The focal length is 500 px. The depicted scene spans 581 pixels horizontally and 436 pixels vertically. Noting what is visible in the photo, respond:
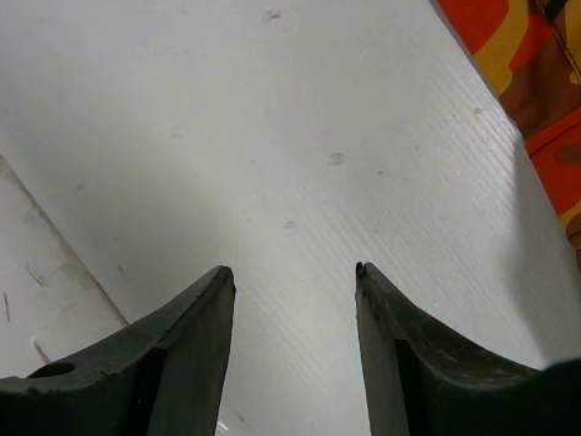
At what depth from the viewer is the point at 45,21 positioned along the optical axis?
29.8 cm

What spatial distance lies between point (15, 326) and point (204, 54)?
0.20 metres

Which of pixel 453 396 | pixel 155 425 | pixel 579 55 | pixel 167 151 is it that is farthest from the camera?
pixel 167 151

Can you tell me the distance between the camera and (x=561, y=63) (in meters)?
0.25

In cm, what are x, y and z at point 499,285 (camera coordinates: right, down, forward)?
(11.8, 3.8, 27.5)

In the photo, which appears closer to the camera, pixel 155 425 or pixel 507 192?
pixel 155 425

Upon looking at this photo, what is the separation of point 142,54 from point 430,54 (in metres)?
0.17

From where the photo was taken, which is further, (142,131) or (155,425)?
(142,131)

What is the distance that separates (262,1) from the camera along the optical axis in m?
0.28

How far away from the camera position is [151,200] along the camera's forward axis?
0.30 m

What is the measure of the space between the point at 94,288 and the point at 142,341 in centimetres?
23.5

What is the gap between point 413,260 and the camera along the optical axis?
28.0 centimetres

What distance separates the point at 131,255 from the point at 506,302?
220mm

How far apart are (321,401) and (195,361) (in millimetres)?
215

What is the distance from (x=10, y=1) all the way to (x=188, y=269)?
0.19 meters

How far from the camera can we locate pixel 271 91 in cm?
28.4

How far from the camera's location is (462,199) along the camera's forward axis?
0.899 ft

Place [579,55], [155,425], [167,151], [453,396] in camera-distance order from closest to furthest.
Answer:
[453,396] < [155,425] < [579,55] < [167,151]

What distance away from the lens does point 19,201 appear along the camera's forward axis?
0.31 metres

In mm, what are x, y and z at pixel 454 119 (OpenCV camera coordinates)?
(91, -55, 272)

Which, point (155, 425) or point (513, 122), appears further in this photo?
point (513, 122)

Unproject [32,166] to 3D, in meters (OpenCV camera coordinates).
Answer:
(-0.156, -0.031, 0.305)

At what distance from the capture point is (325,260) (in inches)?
11.28
